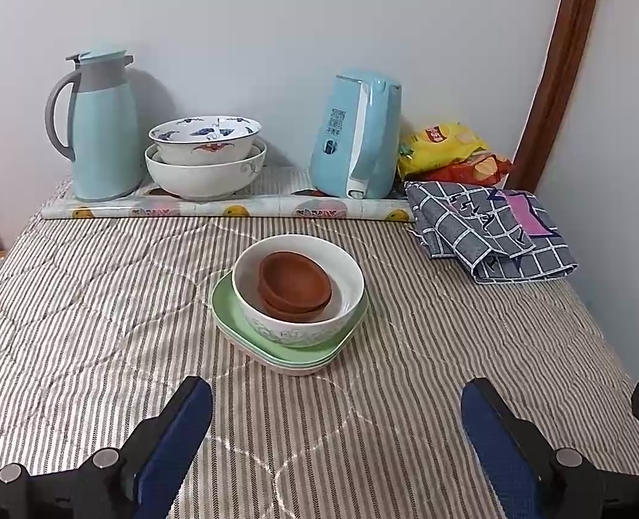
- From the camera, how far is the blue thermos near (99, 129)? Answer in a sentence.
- The distance from the camera to the blue thermos near (99, 129) is 46.9 cm.
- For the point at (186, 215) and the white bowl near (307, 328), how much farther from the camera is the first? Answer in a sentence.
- Subtracting the depth of the white bowl near (307, 328) from that of the point at (186, 215) gives 21.0 cm.
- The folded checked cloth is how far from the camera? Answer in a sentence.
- From the look of it, the folded checked cloth is 53.9 cm from the camera.
